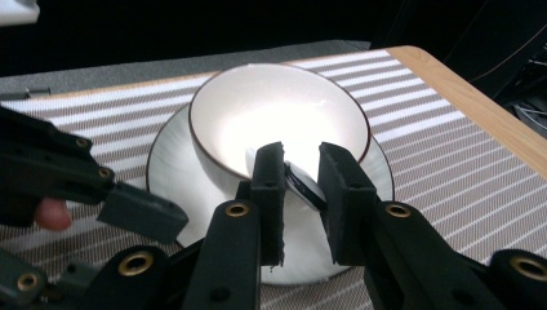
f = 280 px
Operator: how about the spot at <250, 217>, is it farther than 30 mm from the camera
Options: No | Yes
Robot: Yes
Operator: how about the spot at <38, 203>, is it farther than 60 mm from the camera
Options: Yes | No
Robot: Yes
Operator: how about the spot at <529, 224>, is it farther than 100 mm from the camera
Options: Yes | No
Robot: Yes
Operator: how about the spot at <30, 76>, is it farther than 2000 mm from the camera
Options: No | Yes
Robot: No
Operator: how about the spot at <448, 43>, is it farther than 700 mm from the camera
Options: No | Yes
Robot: Yes
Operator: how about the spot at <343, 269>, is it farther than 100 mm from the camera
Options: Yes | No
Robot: Yes
